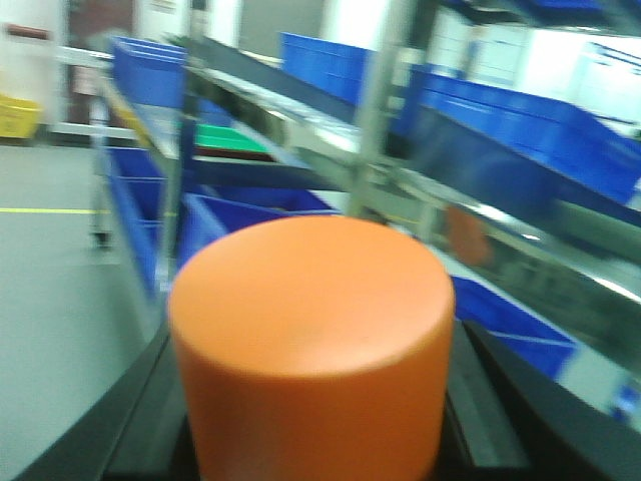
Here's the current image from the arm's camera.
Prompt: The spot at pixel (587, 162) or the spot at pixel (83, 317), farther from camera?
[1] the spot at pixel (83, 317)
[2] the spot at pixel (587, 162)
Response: [1]

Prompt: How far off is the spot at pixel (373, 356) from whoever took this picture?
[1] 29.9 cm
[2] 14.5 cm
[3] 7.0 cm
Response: [3]

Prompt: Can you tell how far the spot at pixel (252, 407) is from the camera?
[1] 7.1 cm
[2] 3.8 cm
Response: [1]

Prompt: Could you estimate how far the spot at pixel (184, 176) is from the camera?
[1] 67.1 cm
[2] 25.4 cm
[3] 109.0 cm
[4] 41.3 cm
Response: [3]

